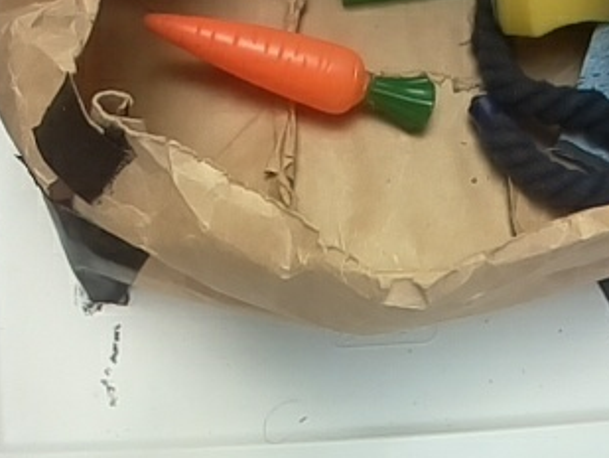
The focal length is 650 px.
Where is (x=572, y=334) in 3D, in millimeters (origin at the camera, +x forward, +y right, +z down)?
(288, 122, 47)

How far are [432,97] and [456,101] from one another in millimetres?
19

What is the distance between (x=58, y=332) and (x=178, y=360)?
0.194 feet

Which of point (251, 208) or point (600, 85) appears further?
point (600, 85)

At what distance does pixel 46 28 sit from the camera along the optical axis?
20.3 cm

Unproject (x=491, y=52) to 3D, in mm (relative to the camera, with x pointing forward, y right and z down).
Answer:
(297, 83, -78)

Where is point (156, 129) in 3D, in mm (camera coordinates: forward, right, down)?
(310, -68, -46)

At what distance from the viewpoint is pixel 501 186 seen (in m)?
0.297

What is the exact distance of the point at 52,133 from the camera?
181 mm

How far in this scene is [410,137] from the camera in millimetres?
304

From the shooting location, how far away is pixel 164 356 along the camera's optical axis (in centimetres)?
29.5

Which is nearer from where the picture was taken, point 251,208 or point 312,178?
point 251,208

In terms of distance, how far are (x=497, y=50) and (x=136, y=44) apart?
166 mm

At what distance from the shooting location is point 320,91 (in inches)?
11.33

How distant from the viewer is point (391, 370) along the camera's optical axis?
0.288 m

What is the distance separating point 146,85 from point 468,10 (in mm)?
154

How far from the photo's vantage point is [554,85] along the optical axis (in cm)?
29.3

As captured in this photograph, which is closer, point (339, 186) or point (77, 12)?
point (77, 12)

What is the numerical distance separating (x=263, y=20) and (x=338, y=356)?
0.524 feet

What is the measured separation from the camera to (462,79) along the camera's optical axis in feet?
1.013

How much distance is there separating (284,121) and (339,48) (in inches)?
1.59
